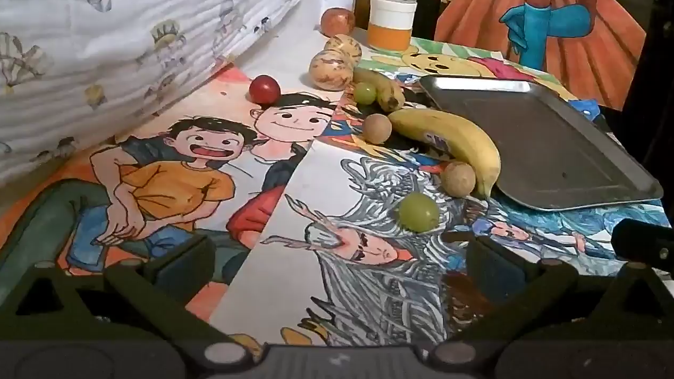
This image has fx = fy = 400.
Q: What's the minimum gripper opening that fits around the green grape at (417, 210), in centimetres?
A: 2.7 cm.
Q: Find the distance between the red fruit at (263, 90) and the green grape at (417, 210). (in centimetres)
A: 22.1 cm.
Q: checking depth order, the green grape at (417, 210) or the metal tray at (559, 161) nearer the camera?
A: The green grape.
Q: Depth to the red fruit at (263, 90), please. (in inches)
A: 15.6 in.
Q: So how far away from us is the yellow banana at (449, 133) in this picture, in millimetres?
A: 315 mm.
